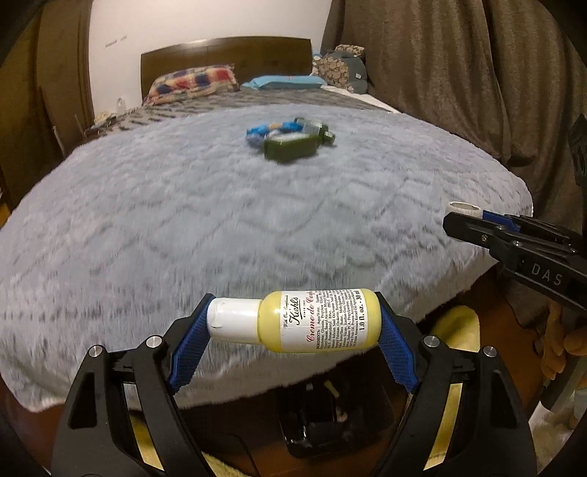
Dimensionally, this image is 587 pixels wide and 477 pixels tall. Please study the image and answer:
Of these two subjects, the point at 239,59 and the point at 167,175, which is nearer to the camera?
the point at 167,175

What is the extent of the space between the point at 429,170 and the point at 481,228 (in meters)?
0.266

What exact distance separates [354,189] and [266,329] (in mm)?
207

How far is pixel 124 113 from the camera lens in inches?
51.02

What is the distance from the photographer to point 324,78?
5.113ft

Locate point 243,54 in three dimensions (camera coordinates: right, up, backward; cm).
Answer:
(-41.9, 149.6, -137.7)

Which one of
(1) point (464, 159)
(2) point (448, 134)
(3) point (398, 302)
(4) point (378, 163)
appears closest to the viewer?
(3) point (398, 302)

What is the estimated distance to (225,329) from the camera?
92 mm

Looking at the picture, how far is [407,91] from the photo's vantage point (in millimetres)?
963

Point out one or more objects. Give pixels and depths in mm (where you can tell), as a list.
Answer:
- small yellow lotion bottle [308,321]: 90 mm
- dark container [323,422]

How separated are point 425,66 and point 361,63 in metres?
0.696

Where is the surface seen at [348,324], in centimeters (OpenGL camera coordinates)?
(2.3, -3.8, -9.0)

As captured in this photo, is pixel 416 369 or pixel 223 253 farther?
pixel 223 253

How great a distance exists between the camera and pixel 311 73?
163.8 cm

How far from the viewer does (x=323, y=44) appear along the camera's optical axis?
1.518 m

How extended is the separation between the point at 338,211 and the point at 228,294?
5.26 inches

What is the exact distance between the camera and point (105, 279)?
0.490 ft

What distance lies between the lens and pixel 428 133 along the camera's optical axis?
2.017ft
